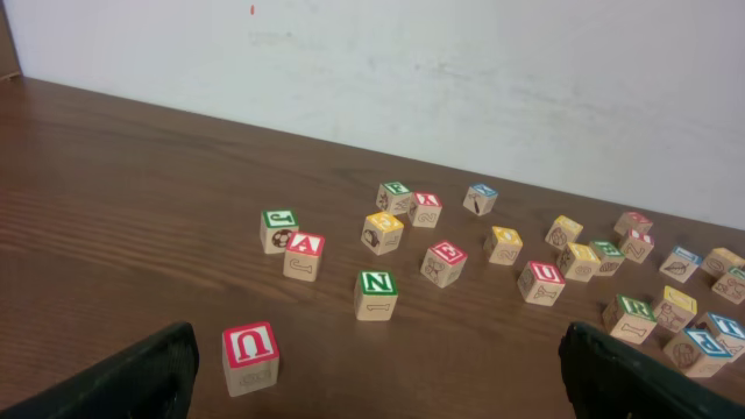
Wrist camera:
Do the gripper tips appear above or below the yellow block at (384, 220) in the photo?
below
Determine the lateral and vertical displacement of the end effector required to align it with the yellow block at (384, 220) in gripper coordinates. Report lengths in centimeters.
right by 1.0cm, then down by 11.1cm
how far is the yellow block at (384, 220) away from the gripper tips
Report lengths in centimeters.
29.9cm
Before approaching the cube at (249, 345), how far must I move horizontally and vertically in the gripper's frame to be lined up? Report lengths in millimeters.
left by 79mm, then down by 110mm
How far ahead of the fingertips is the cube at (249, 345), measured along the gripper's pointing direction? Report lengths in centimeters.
10.6cm
